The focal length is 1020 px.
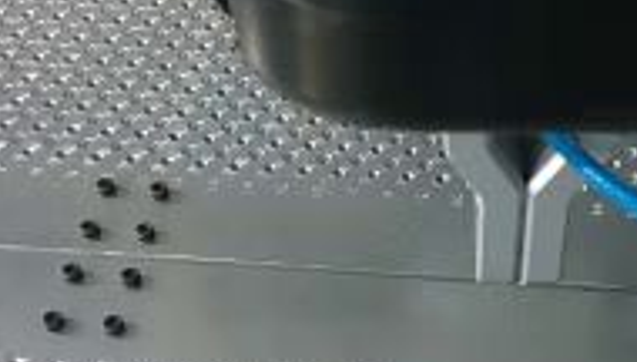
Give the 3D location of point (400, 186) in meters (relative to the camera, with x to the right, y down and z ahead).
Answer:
(0.047, 0.003, 0.580)

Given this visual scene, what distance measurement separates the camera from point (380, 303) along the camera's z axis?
0.527 meters

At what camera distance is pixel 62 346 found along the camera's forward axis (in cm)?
52.6

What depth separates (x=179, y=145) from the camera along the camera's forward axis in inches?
24.17

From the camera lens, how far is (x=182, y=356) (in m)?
0.516

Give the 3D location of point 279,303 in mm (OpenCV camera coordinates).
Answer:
(-20, 63, 532)

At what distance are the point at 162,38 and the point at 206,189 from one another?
137mm

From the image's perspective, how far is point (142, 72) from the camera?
2.161 ft

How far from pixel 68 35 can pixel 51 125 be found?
84 millimetres

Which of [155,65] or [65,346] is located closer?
[65,346]

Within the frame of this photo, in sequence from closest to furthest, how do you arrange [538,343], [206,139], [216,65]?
1. [538,343]
2. [206,139]
3. [216,65]

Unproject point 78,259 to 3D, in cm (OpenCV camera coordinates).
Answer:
(-12.6, 4.2, 56.1)

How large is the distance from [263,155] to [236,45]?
0.333 ft

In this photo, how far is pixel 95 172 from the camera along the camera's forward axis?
60.3 centimetres

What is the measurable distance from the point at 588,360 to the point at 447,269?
0.293ft

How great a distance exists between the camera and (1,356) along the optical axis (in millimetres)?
524

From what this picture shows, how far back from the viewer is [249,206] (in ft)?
1.896

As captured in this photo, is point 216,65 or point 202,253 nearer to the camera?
point 202,253

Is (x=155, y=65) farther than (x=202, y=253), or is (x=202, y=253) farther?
(x=155, y=65)

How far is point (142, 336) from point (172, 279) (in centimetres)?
3.7

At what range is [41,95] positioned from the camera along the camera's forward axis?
2.131 feet

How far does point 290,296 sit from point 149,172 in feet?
0.403

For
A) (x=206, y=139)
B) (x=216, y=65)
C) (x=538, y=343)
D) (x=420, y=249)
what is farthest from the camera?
(x=216, y=65)
